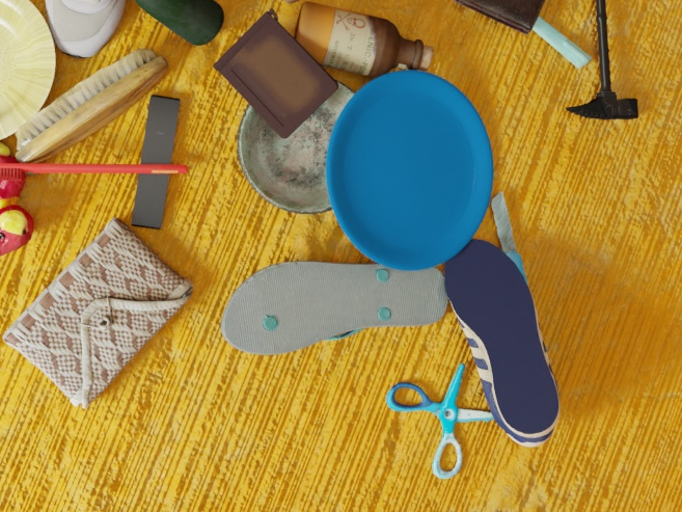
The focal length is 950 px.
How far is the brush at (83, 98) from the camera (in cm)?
105.2
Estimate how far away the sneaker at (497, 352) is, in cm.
108.8
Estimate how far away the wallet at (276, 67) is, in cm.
104.3
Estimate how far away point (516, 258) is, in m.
1.11
